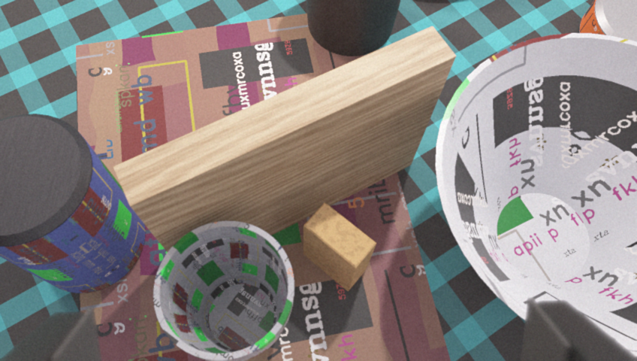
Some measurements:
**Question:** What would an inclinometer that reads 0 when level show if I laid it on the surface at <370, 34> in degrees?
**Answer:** 88

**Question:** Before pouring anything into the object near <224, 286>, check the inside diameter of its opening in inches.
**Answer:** 2.6

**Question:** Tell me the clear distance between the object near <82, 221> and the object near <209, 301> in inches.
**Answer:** 1.8

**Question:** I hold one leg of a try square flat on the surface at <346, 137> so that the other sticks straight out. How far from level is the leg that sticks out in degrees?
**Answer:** 0

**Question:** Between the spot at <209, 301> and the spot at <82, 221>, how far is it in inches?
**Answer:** 4.1

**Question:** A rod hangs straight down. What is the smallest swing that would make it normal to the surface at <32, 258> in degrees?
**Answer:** 90

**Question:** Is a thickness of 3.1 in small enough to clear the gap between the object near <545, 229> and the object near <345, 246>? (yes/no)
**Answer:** No.

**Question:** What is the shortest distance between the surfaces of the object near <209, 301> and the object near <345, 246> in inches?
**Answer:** 0.9

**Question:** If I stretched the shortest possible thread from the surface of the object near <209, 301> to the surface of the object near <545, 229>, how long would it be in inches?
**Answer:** 3.3

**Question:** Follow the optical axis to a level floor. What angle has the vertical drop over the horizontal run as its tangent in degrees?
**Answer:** 66

